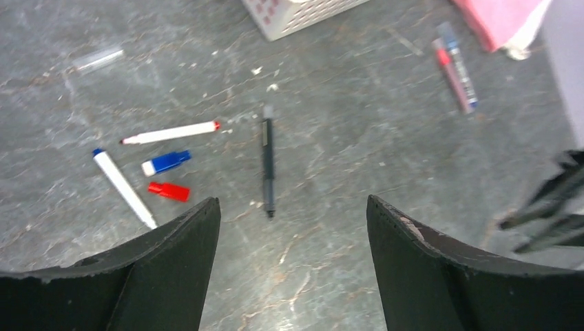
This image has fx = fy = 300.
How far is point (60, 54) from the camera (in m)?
0.25
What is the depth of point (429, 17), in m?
0.45
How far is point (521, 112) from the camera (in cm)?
50.1
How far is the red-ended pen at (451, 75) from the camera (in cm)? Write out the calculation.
Physical span ≈ 11.9 cm
Opposite edges: (434, 40), (470, 112)
Span in pixels = sqrt((470 - 434)^2 + (112 - 40)^2) = 80 px
Depth = focal length * physical span / span in pixels = 300 * 11.9 / 80 = 44.6 cm
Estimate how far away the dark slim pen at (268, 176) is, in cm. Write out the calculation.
Physical span ≈ 11.5 cm
Opposite edges: (267, 105), (270, 216)
Span in pixels = sqrt((270 - 267)^2 + (216 - 105)^2) = 111 px
Depth = focal length * physical span / span in pixels = 300 * 11.5 / 111 = 31.1 cm
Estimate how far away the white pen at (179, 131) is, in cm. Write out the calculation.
Physical span ≈ 8.6 cm
Opposite edges: (120, 142), (219, 125)
Span in pixels = sqrt((219 - 120)^2 + (142 - 125)^2) = 100 px
Depth = focal length * physical span / span in pixels = 300 * 8.6 / 100 = 25.8 cm
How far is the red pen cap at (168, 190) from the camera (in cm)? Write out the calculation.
Physical span ≈ 3.3 cm
Opposite edges: (148, 185), (188, 195)
Span in pixels = sqrt((188 - 148)^2 + (195 - 185)^2) = 41 px
Depth = focal length * physical span / span in pixels = 300 * 3.3 / 41 = 24.1 cm
